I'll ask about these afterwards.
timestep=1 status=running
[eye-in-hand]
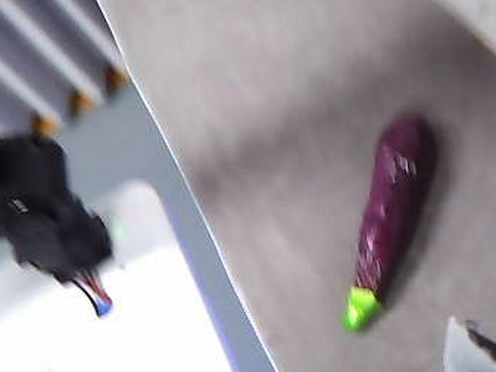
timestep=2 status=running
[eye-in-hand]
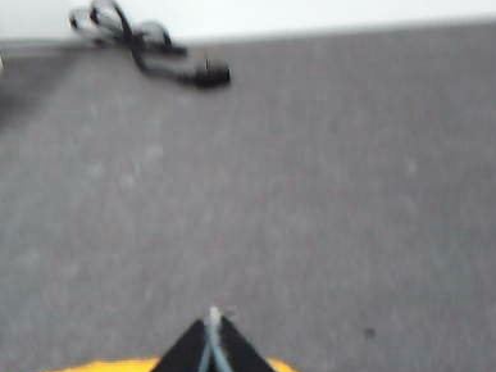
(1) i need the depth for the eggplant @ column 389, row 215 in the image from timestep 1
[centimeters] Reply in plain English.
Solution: About 47.1cm from the camera.
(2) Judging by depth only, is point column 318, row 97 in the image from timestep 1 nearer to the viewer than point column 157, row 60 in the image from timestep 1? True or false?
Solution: True.
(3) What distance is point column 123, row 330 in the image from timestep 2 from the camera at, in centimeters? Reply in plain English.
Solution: Depth: 29.7cm.
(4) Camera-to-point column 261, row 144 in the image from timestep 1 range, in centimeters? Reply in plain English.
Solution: Estimated at 58.0cm.
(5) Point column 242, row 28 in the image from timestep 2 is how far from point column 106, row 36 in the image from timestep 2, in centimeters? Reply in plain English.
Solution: That's roughly 17.1cm.
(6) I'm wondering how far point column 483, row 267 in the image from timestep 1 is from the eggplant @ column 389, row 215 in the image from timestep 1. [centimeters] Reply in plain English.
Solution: 7.2cm
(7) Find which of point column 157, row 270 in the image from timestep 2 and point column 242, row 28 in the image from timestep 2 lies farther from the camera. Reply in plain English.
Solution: Point column 242, row 28 in the image from timestep 2.
